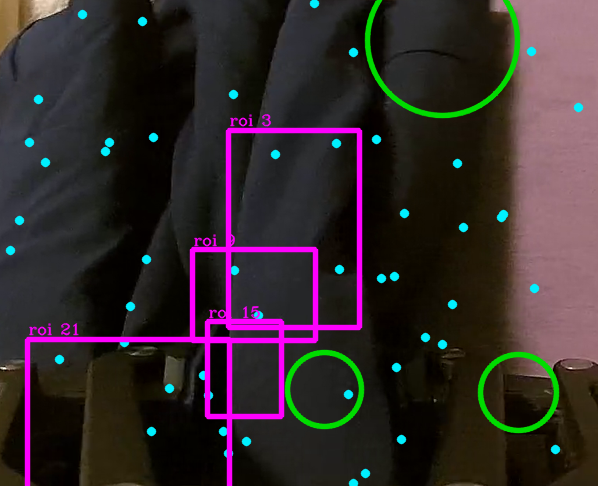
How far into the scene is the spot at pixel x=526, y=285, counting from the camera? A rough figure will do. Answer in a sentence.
It's 16 centimetres away.
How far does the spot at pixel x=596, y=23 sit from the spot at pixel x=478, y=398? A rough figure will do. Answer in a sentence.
It comes to 15 centimetres.
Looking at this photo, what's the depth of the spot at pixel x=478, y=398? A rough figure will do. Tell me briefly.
About 8 centimetres.
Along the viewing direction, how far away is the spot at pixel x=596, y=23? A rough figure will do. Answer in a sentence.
It's about 17 centimetres away.
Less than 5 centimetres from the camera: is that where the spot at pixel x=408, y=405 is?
No
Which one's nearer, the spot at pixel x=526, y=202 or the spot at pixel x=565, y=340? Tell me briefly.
The spot at pixel x=565, y=340, by the look of it.
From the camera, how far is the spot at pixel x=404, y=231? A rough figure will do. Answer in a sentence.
It's about 14 centimetres away.
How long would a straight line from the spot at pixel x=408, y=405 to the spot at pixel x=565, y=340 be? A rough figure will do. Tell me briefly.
approx 7 centimetres
